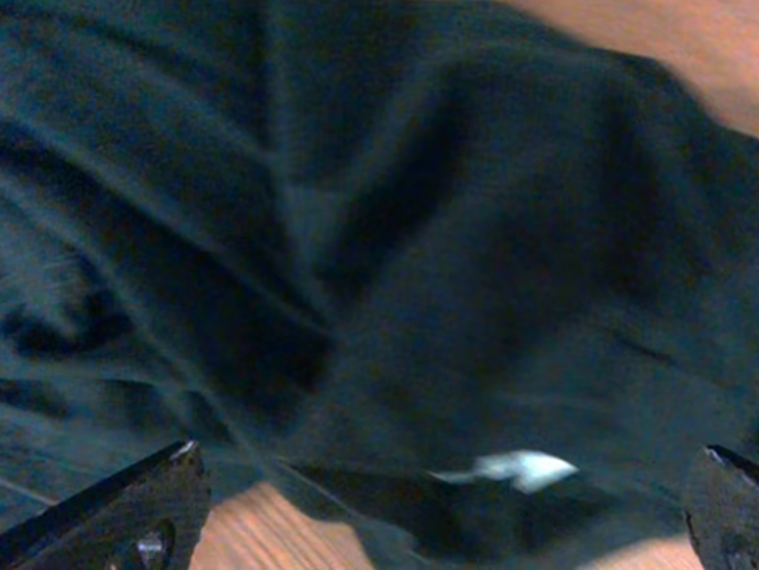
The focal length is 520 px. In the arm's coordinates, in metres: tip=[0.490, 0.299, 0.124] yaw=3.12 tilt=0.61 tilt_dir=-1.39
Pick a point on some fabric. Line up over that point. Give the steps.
Fabric: pixel (368, 241)
Where the gripper would land: (487, 414)
Error right in the picture ≈ -0.049 m
Error up in the picture ≈ 0.070 m
Picture right, in the arm's axes = (cos(yaw), sin(yaw)) = (cos(3.12), sin(3.12)) = (-1.000, 0.022)
Picture up, in the arm's axes = (-sin(yaw), cos(yaw)) = (-0.022, -1.000)
Move = error right × picture right + error up × picture up = -0.049 × (-1.000, 0.022) + 0.070 × (-0.022, -1.000) = (0.047, -0.071) m
Target = tip + move = (0.490, 0.299) + (0.047, -0.071) = (0.537, 0.228) m
Length of the move = √(0.047² + (-0.071)²) = 0.085 m
Lined up before moving (within 0.02 m)? 0.085 ≥ 0.02, so no
